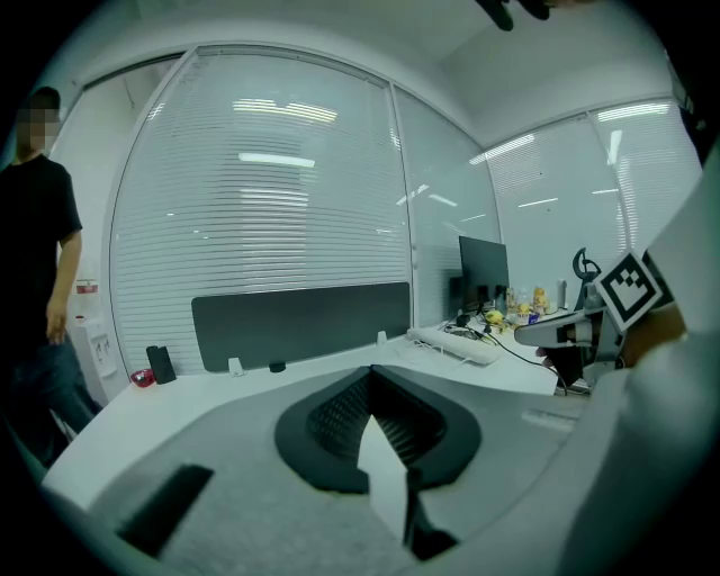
How far from the camera would you say the surface at column 344, row 379 is? I need it in millimetres. Reply in plain English. I'd say 85 mm.
Does the surface at column 308, row 357 lie beyond 200 mm of the camera? Yes or no? Yes
Find the distance between the surface at column 485, row 248 and the camera. I need it in millimetres. Reply in plain English. About 835 mm from the camera.
Less than 710 mm between the lens and the surface at column 225, row 361? Yes or no? Yes
How far off is the surface at column 492, row 270 from whoever took this picture? I need it in millimetres. Reply in plain English. It's roughly 862 mm from the lens.
Next, the distance between the surface at column 308, row 357 and the surface at column 225, row 361. I need it in millimetres. Reply in plain English. Looks like 271 mm.
Is the surface at column 376, row 131 out past 410 mm from the camera? Yes or no? Yes
